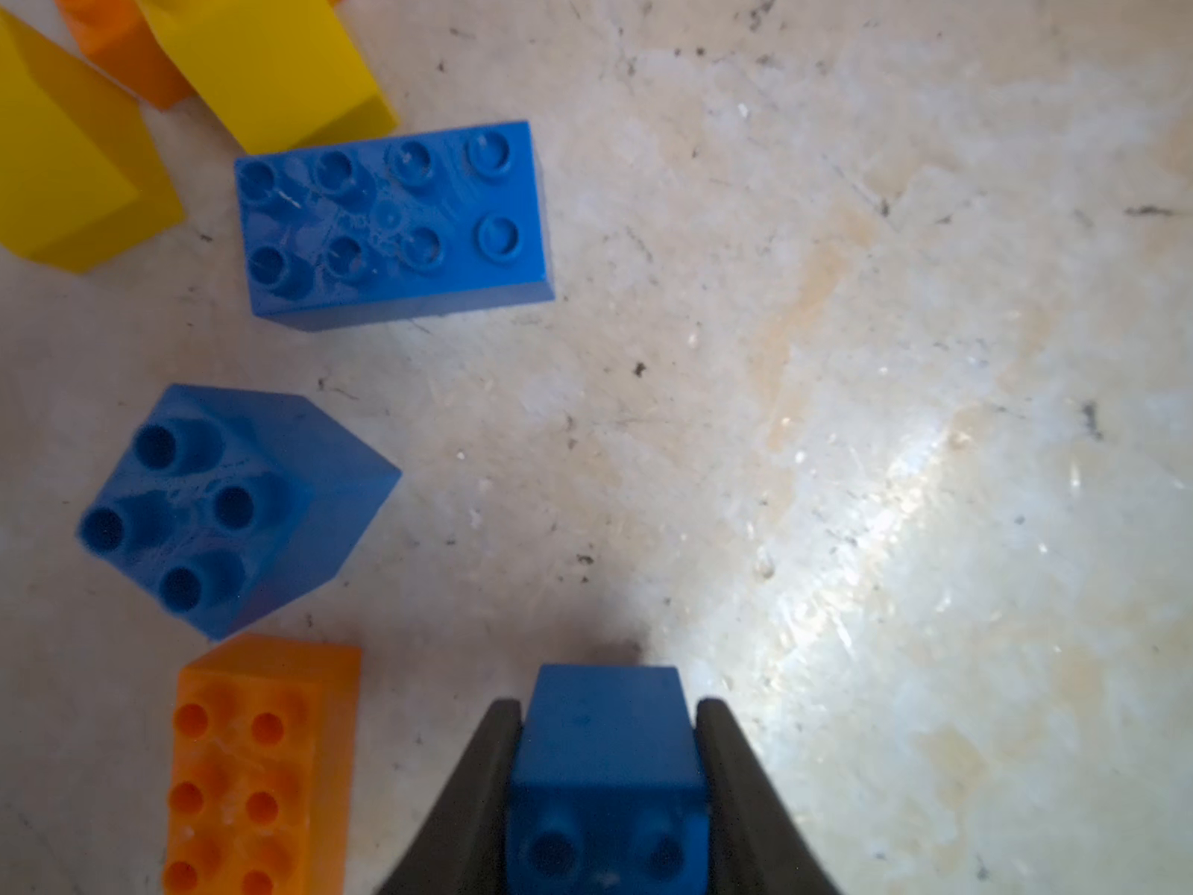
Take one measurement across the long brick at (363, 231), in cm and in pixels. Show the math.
Real size ≈ 6.2 cm
Edges: (244, 246), (540, 209)
Size in the image = √((540 - 244)² + (246 - 209)²) = 298 px
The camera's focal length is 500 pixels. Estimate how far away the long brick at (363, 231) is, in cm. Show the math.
Depth = focal length · real size / size in the image = 500 · 6.2 / 298 = 10.4 cm
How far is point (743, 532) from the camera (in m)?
0.127
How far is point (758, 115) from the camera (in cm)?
12.3
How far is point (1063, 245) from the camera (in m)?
0.125
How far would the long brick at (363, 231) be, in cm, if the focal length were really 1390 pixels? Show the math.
Depth = focal length · real size / size in the image = 1390 · 6.2 / 298 = 28.9 cm
